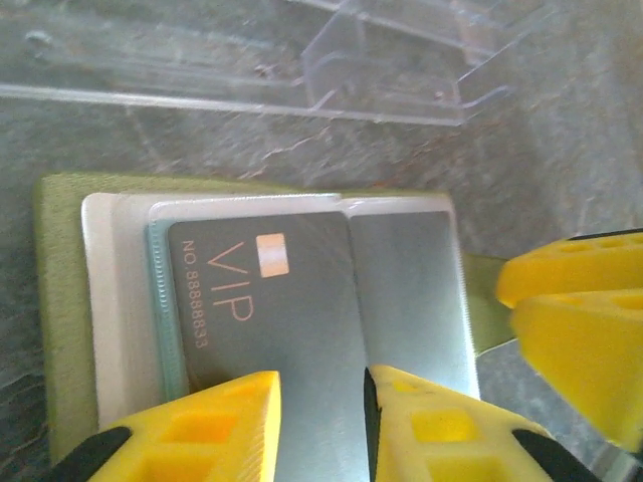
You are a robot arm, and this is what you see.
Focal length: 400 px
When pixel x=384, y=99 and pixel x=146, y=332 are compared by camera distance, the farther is pixel x=384, y=99.
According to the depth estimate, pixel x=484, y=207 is 20.9 cm from the camera.
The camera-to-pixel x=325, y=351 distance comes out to 11.6 cm.
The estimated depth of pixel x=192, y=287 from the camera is 9.6 cm.
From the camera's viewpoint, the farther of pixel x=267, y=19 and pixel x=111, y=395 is pixel x=267, y=19.
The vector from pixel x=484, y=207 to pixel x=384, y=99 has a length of 8.4 cm.
